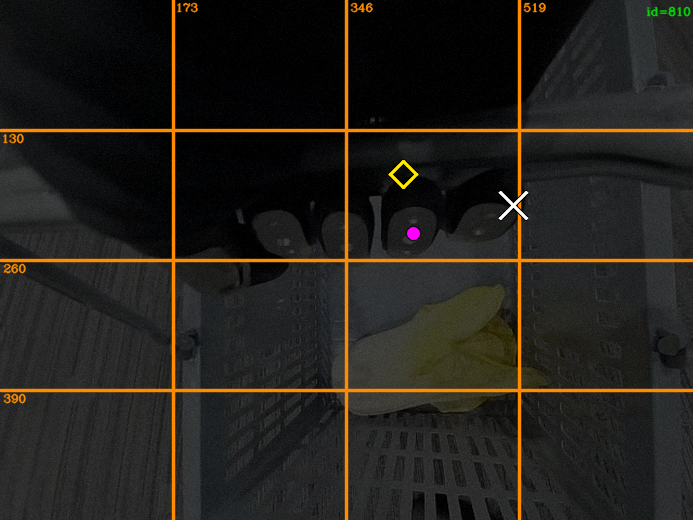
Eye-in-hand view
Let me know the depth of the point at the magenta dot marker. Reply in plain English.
The camera sees the point at the magenta dot marker at a depth of 8.4 centimetres.
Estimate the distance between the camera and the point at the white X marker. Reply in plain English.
In this image, the depth of the point at the white X marker is roughly 7.4 centimetres.
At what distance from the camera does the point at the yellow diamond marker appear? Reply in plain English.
The picture puts the point at the yellow diamond marker at a depth of 7.5 centimetres.
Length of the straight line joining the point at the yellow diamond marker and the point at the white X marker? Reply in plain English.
The point at the yellow diamond marker and the point at the white X marker sit about 2.6 centimetres from each other.
